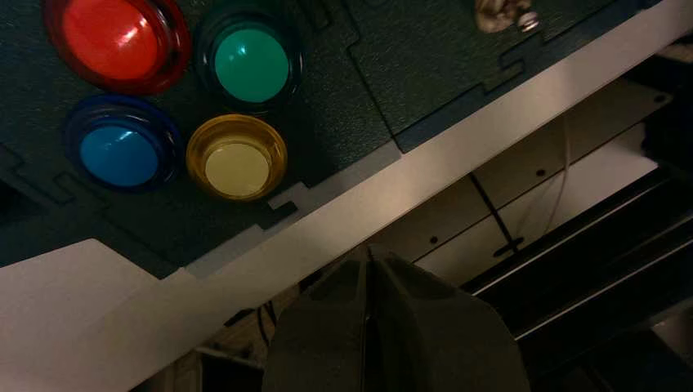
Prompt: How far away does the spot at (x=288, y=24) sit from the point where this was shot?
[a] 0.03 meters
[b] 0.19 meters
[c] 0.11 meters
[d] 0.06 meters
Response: c

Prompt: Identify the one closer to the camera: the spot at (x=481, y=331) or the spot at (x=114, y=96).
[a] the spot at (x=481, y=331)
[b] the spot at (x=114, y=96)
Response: a

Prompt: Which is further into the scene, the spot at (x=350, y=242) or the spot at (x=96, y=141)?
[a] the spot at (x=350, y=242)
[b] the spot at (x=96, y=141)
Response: a

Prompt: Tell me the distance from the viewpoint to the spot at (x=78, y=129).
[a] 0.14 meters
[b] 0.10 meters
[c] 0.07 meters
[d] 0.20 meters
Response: b

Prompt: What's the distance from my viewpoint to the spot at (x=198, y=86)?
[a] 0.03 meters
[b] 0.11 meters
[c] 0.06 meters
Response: b

